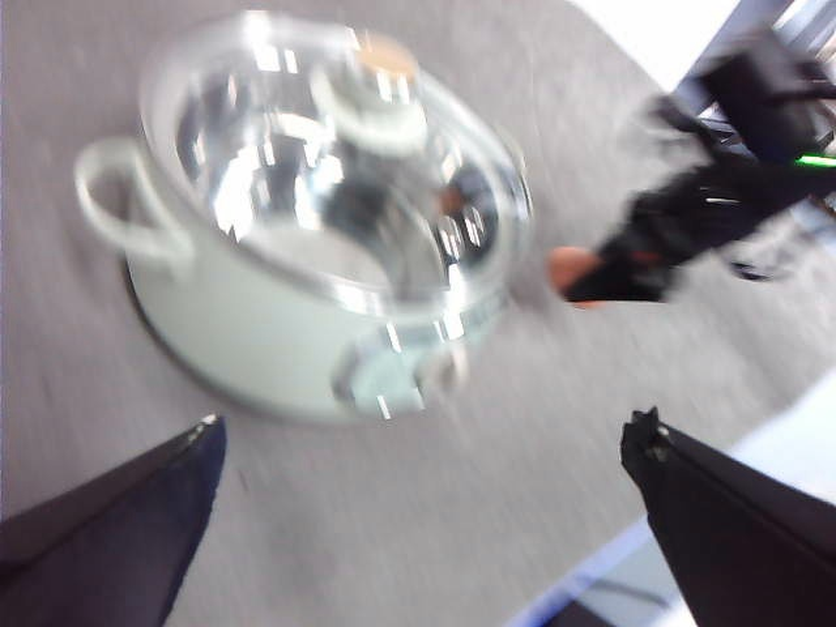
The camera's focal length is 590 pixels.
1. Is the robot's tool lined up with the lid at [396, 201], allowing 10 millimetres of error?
no
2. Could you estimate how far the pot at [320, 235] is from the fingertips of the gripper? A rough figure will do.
The fingertips are 374 millimetres from the pot.
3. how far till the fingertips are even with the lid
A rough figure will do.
352 millimetres forward.
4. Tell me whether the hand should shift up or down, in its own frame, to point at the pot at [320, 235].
It's down.
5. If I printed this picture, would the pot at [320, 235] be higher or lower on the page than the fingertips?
In the picture, the pot at [320, 235] appears higher than the fingertips.
